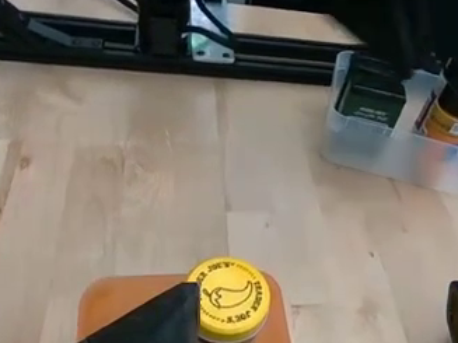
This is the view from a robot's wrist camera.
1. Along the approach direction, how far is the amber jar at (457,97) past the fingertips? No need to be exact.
roughly 372 millimetres
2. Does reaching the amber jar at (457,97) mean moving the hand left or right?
right
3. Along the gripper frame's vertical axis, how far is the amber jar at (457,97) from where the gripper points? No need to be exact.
14 millimetres up
